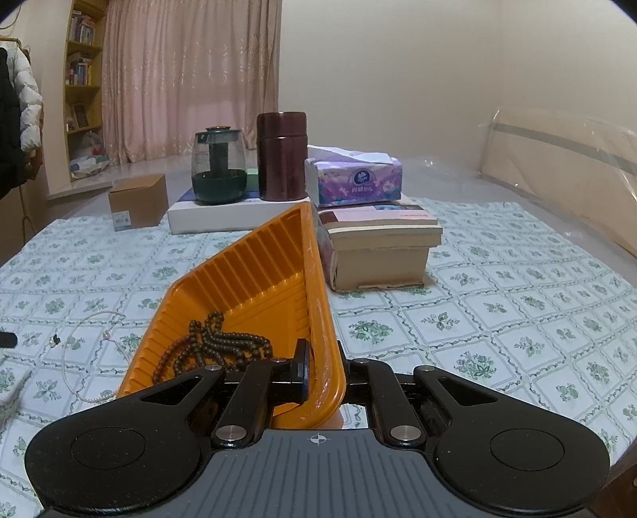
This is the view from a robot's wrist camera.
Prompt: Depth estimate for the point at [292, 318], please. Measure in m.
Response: about 0.253 meters

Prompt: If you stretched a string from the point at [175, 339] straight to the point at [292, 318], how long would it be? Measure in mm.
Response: about 120 millimeters

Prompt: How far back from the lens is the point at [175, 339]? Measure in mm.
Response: about 263 millimeters

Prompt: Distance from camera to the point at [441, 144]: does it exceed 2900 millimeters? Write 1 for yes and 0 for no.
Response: 0

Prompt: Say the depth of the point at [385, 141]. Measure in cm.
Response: about 140.6 centimeters

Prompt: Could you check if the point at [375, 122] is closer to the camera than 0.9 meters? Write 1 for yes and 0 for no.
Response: 0

